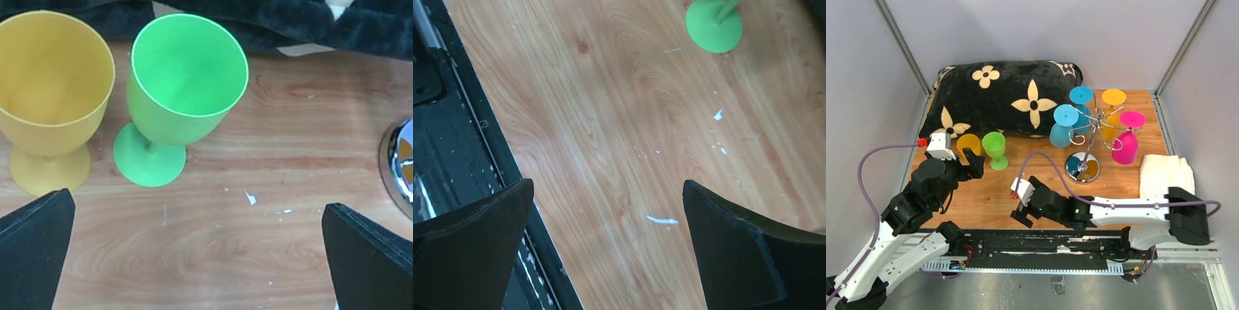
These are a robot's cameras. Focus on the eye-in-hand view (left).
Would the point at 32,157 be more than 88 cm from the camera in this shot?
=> no
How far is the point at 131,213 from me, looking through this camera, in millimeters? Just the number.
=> 423
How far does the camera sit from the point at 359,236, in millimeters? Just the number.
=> 117
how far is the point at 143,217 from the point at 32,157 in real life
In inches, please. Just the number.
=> 4.7
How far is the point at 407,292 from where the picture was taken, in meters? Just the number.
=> 0.090
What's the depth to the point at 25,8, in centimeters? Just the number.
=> 34.4
